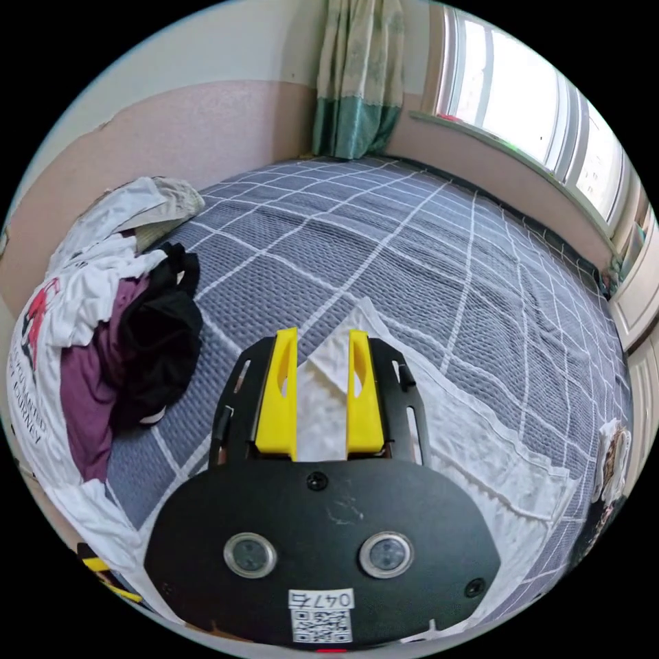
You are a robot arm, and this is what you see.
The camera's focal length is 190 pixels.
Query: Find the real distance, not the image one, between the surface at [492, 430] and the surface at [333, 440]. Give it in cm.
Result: ~23.1 centimetres
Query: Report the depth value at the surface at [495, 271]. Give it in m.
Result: ~0.390 metres
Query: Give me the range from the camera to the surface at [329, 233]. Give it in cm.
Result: ~40.2 centimetres
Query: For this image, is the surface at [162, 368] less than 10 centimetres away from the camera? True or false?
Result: false
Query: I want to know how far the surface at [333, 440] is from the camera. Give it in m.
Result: ~0.196 metres
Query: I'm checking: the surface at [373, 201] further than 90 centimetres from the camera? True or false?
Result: false
